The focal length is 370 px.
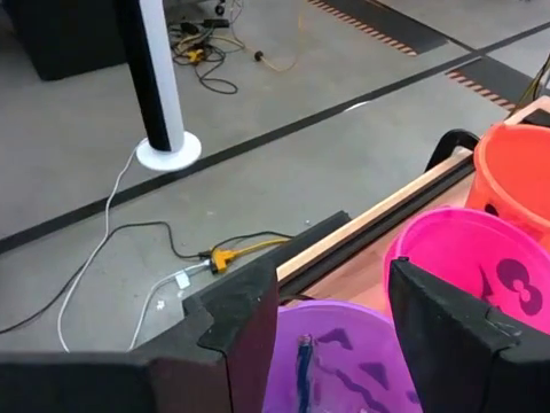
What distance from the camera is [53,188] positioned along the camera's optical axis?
5.328 feet

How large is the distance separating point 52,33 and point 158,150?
39.34 inches

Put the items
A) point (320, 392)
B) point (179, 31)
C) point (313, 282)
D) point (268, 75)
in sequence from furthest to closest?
point (179, 31), point (268, 75), point (313, 282), point (320, 392)

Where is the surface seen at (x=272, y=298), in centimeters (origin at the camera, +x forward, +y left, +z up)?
(9.1, 0.1, -2.3)

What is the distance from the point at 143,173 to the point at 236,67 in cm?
105.8

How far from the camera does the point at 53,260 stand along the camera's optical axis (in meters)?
1.39

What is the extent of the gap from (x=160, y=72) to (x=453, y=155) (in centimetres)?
121.7

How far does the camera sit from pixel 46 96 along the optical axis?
2.08 metres

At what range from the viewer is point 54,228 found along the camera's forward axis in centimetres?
148.1

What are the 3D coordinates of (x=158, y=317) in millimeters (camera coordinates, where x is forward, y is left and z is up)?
(1245, 381, -365)

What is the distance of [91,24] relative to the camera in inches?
84.30

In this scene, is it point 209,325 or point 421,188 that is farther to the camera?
point 421,188

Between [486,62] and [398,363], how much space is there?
9.793 ft

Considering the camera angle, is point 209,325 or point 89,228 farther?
point 89,228

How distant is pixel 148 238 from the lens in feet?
4.79

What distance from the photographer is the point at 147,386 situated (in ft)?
0.12

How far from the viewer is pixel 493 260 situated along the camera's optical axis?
0.35 meters
